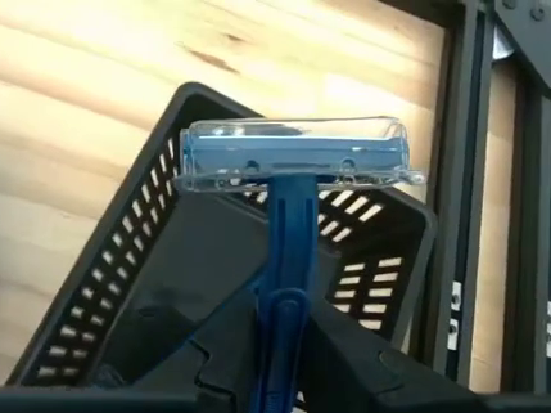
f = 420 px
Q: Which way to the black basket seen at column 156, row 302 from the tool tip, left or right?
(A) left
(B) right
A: A
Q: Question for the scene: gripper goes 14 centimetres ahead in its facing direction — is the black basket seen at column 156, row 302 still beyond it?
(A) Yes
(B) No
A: B
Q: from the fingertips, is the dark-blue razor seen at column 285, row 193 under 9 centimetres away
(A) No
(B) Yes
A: B
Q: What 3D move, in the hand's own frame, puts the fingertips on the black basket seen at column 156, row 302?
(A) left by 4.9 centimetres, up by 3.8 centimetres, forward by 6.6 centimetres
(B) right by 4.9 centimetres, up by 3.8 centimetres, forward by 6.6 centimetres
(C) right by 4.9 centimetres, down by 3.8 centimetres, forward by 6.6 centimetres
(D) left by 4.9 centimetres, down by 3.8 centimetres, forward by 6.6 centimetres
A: D
